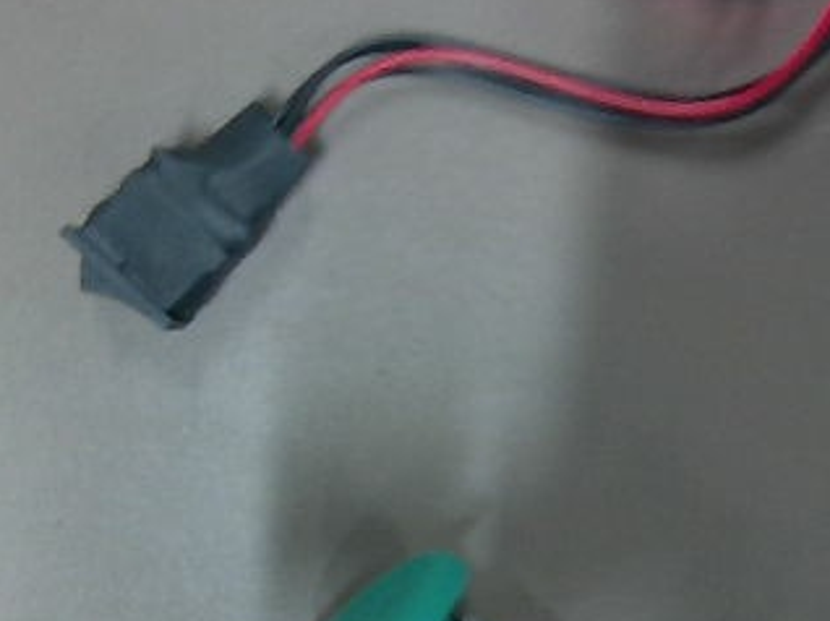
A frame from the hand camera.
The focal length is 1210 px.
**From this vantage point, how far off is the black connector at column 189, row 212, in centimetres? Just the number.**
18.3

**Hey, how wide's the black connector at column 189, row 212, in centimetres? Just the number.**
2.0

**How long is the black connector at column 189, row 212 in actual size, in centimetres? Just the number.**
3.6

